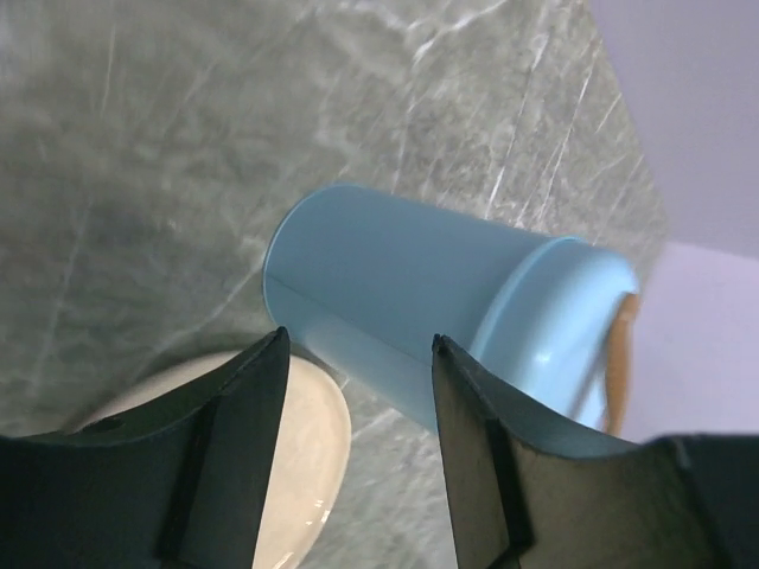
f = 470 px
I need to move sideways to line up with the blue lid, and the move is 2.4 in right.
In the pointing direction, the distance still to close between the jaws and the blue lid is 0.3 in.
